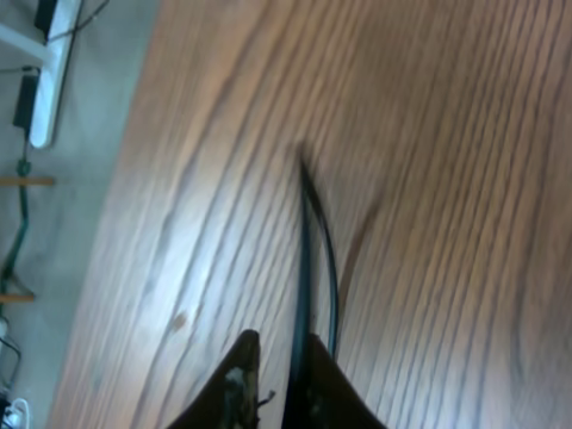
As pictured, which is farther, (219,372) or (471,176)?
(471,176)

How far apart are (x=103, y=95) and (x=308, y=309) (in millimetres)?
1259

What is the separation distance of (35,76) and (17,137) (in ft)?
0.732

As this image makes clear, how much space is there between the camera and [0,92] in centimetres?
139.9

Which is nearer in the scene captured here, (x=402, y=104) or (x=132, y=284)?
(x=402, y=104)

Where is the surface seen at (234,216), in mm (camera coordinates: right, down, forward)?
(-32, 1, 238)

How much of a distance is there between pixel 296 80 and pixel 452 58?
8.6 centimetres

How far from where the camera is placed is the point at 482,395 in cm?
18.7

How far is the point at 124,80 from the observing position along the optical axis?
1212 mm

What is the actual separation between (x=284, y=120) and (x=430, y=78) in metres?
0.084

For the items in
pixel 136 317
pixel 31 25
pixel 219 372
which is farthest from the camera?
pixel 31 25

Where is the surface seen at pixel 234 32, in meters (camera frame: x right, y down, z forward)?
(-0.034, -0.117, 0.249)

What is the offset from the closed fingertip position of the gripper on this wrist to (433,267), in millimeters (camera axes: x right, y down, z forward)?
(77, -7, 103)

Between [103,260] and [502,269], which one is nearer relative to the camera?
[502,269]

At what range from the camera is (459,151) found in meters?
0.199

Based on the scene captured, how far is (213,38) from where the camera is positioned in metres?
0.253

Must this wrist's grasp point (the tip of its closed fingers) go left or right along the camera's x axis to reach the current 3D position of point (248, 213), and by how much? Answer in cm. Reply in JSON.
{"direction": "left", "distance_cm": 2.1}

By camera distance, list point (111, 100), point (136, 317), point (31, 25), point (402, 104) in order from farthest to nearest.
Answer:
point (31, 25) > point (111, 100) > point (136, 317) > point (402, 104)

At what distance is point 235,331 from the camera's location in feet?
0.759

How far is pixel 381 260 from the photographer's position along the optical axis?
20.7 cm

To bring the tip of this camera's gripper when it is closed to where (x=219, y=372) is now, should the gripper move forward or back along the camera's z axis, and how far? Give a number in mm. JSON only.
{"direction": "back", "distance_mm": 24}

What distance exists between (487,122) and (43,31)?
1.587 metres

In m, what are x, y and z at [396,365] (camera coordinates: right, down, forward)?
(0.057, 0.078, 0.200)

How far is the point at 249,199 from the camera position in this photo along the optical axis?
235 mm

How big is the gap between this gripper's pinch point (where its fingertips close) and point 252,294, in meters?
0.137

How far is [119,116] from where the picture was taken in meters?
1.202

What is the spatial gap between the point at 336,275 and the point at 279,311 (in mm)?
40
